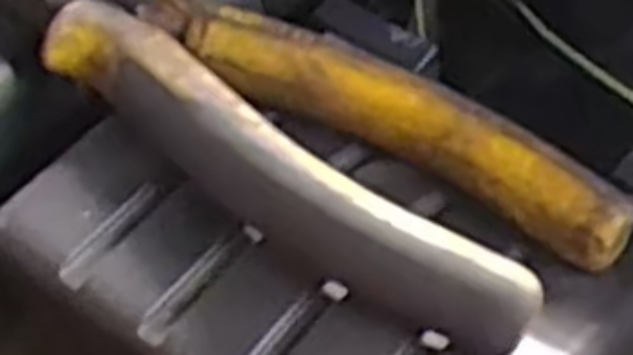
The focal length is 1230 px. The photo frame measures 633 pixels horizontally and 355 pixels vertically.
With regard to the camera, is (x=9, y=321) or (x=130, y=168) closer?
(x=130, y=168)

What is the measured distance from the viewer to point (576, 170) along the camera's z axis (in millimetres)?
236

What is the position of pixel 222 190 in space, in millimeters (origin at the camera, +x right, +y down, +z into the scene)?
(-17, 2, 225)

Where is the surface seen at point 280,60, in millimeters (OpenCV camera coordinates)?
(-7, -24, 254)

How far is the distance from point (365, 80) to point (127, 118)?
0.049 meters

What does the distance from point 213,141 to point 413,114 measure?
4.6 centimetres

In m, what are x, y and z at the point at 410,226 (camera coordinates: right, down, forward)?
(0.016, 0.008, 0.212)

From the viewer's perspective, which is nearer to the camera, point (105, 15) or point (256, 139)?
point (256, 139)

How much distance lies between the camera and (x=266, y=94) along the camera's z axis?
0.258 metres

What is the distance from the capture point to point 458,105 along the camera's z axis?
246 mm

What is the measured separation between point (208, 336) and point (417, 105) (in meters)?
0.066

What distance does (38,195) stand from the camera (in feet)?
0.771

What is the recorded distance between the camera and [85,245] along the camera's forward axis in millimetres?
225

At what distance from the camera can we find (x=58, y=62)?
0.802ft

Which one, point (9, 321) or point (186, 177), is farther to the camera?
point (9, 321)

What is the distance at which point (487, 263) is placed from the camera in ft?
0.680

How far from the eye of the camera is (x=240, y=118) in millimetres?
227

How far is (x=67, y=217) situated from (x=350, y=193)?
55 mm

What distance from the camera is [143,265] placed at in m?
0.223
